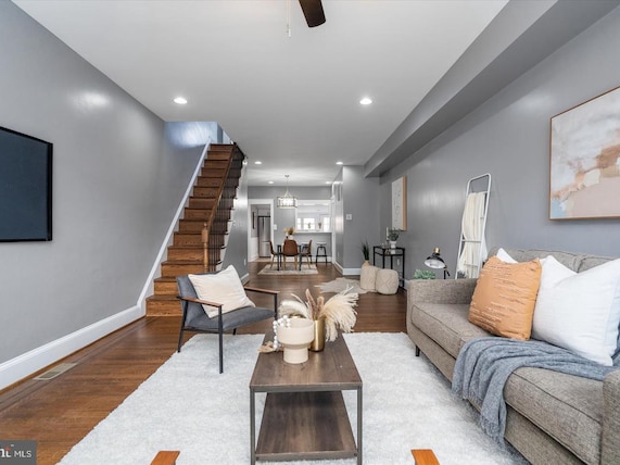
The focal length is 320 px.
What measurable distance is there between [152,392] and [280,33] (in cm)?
277

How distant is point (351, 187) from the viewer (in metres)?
7.71

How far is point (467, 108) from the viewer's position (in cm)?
326

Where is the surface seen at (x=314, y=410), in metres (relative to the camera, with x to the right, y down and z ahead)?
(0.02, 0.95, 1.72)

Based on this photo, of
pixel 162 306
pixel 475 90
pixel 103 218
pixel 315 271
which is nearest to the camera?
pixel 475 90

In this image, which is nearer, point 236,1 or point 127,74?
point 236,1

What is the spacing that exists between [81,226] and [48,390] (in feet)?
4.75

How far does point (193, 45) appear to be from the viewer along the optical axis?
8.71ft

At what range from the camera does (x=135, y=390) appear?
2171mm

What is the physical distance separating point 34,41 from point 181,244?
3.01m

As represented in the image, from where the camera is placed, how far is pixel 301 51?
276cm

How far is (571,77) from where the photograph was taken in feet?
7.00

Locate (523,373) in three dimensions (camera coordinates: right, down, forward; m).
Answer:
(0.92, 0.61, 1.39)

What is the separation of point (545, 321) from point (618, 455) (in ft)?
2.70

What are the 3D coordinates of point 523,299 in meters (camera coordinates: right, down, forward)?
(1.18, 0.37, 1.79)

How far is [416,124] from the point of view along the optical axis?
157 inches

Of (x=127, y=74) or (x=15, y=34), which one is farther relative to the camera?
(x=127, y=74)

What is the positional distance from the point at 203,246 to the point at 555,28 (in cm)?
419

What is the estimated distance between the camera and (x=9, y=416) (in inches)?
74.3

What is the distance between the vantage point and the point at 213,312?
2.71 metres

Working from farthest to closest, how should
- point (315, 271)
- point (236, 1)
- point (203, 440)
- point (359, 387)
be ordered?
point (315, 271) > point (236, 1) > point (203, 440) > point (359, 387)

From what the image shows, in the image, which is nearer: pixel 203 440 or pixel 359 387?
pixel 359 387

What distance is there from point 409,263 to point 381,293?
72 cm
